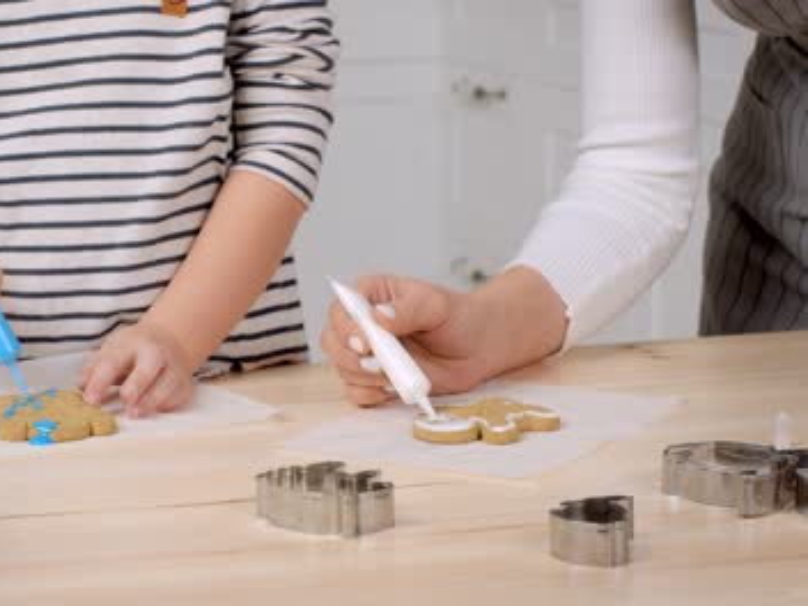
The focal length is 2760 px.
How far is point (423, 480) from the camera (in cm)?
171.3
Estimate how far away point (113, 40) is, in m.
2.262
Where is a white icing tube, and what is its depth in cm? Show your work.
Pixel: (389, 352)
Endpoints: (333, 281), (434, 416)
Size in pixels = sqrt((434 - 333)**2 + (416 - 281)**2) = 169 px
True size ~ 11.3 cm
Depth = focal length * true size / size in pixels = 2760 * 11.3 / 169 = 184.5 cm
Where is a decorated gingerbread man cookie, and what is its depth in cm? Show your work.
Pixel: (485, 421)
Endpoints: (414, 428), (561, 418)
Size in pixels = sqrt((561 - 414)**2 + (428 - 418)**2) = 147 px
True size ~ 9.7 cm
Depth = focal length * true size / size in pixels = 2760 * 9.7 / 147 = 182.1 cm
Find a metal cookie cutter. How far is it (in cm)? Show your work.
Pixel: (327, 499)
Endpoints: (258, 494), (393, 506)
Size in pixels = sqrt((393 - 258)**2 + (506 - 494)**2) = 136 px
True size ~ 7.9 cm
Depth = focal length * true size / size in pixels = 2760 * 7.9 / 136 = 160.3 cm
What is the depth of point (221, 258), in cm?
217.6
